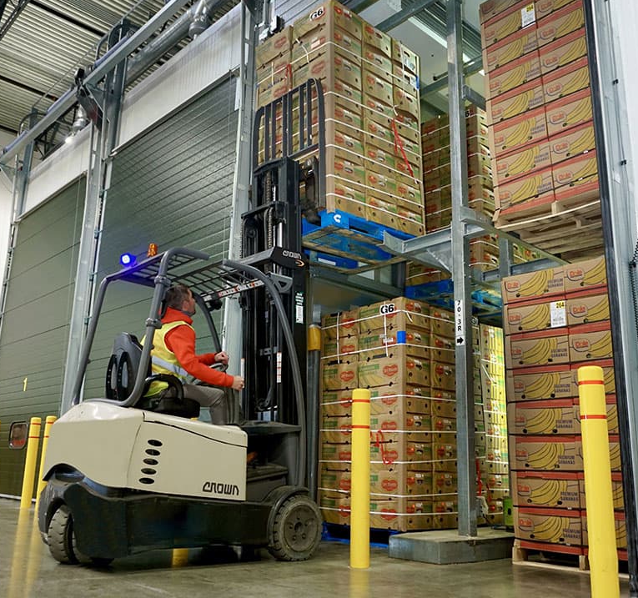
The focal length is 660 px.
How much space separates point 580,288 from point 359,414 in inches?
84.2

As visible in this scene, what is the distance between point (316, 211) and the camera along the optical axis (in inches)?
258

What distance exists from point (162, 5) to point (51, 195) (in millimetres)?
5111

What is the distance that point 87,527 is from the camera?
13.5ft

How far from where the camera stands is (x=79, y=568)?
4.39 metres

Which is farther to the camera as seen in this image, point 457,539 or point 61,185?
point 61,185

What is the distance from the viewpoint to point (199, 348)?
27.5 ft

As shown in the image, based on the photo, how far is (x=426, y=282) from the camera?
27.7 feet

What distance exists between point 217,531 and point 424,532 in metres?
2.13

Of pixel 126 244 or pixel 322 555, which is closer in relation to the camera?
pixel 322 555

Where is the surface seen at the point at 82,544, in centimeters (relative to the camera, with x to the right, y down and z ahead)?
(-145, 150, 408)

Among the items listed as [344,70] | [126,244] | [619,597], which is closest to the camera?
[619,597]

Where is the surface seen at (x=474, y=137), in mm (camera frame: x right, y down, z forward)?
(1811, -1879, 7707)

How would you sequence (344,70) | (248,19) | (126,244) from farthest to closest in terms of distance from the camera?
(126,244) → (248,19) → (344,70)

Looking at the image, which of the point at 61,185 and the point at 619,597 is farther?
the point at 61,185

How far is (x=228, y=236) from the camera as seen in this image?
843 centimetres

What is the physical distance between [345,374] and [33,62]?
32.8 feet

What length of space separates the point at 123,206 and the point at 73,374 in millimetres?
3022

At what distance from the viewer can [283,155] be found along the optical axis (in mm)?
7211

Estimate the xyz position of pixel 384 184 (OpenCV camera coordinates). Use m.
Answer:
(0.70, -1.22, 7.10)

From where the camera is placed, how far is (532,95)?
576 centimetres

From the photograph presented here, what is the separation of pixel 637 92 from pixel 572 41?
52.6 inches

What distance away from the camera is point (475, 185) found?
764 cm
